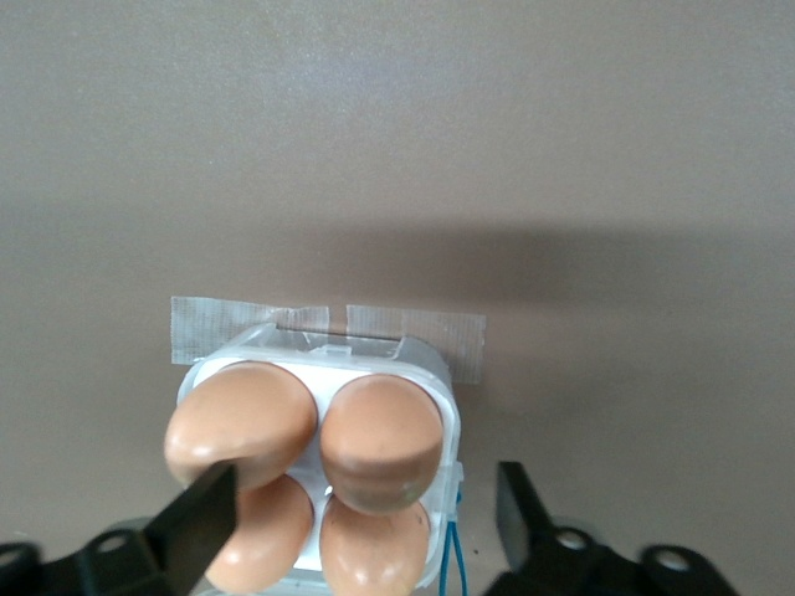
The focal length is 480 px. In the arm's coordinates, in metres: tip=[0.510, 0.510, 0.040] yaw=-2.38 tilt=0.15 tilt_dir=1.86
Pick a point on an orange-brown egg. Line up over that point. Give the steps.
Orange-brown egg: pixel (370, 553)
Going straight down, the gripper lands at: (368, 474)
Error right in the image ≈ 0.001 m
Error up in the image ≈ -0.026 m
Image right, in the arm's axes = (cos(yaw), sin(yaw)) = (cos(-2.38), sin(-2.38)) = (-0.724, -0.690)
Image up, in the arm's axes = (-sin(yaw), cos(yaw)) = (0.690, -0.724)
Move = error right · image right + error up · image up = 0.001 · (-0.724, -0.690) + (-0.026) · (0.690, -0.724) = (-0.019, 0.018) m
New position = tip + move = (0.510, 0.510) + (-0.019, 0.018) = (0.491, 0.528) m
Distance to move = √((-0.019)² + 0.018²) = 0.026 m
Already lined up (within 0.02 m)? 0.026 ≥ 0.02, so no
